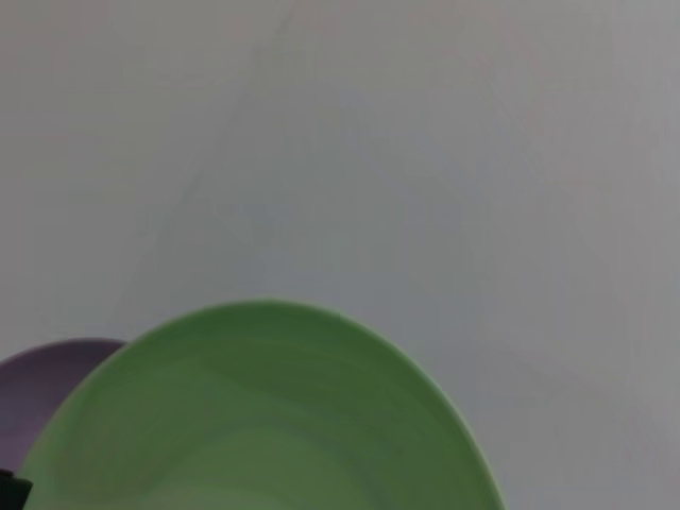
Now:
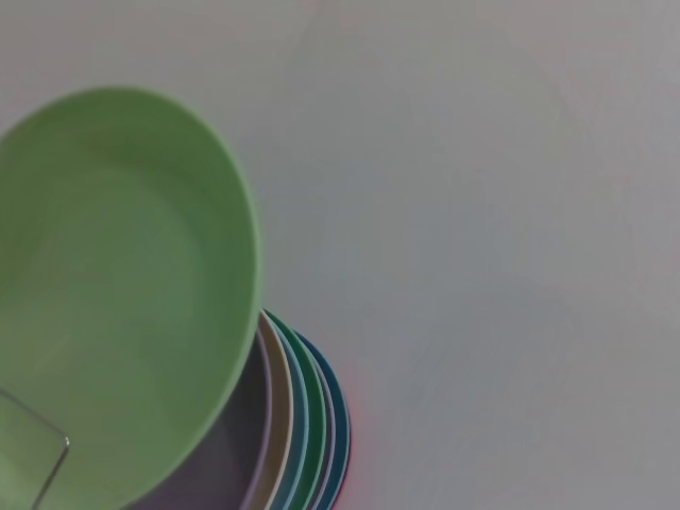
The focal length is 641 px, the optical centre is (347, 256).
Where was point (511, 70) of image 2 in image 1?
[444, 141]
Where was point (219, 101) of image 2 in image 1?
[163, 164]
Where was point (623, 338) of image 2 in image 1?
[551, 393]
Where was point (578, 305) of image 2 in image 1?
[511, 363]
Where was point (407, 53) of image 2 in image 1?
[347, 122]
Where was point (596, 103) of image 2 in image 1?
[521, 174]
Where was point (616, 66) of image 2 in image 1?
[538, 140]
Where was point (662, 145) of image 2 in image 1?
[580, 214]
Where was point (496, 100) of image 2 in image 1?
[431, 169]
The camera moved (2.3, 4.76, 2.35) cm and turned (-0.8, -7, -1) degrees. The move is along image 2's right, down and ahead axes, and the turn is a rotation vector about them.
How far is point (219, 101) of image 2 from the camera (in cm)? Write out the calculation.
Same point in image 1: (163, 164)
Lens distortion: small
Corrected for the turn = (163, 164) rotated by (0.8, 7, 1) degrees = (247, 155)
Disparity in y = 155 - 101 = 54 px
Pixels from centre = 155 - 256 = -101 px
Depth = (focal length × move down - pixels from centre × move ahead) / disparity = (641 × 4.76 - (-101) × 2.35) / 54 = (3051.16 - (-237.35)) / 54 = 3288.51 / 54 = 60.9 cm
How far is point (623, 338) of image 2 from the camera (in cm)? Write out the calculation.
Same point in image 1: (551, 393)
Lens distortion: small
Corrected for the turn = (551, 393) rotated by (0.8, 7, 1) degrees = (638, 394)
Disparity in y = 394 - 338 = 56 px
Pixels from centre = 394 - 256 = 138 px
Depth = (focal length × move down - pixels from centre × move ahead) / disparity = (641 × 4.76 - 138 × 2.35) / 56 = (3051.16 - 324.3) / 56 = 2726.86 / 56 = 48.7 cm
